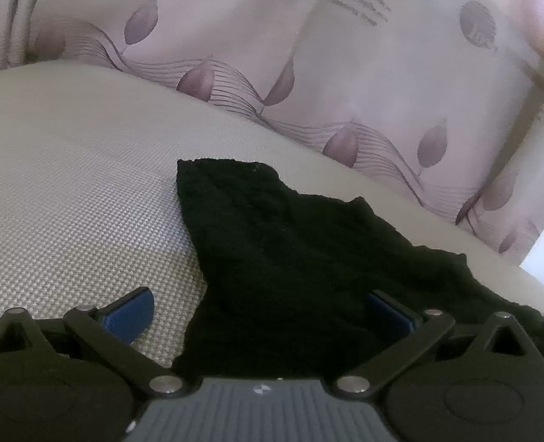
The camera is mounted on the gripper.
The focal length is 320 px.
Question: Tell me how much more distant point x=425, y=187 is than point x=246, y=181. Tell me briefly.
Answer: Looks like 10.2 in.

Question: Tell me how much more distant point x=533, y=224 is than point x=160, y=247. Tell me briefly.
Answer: Looks like 13.4 in.

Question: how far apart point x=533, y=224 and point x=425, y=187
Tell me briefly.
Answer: Close to 12.3 in.

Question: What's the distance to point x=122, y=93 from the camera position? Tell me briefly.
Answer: 15.5 in, roughly.

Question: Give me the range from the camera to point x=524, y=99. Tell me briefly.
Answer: Somewhere near 16.6 in.

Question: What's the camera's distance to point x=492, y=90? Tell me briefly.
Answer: 16.8 in from the camera.

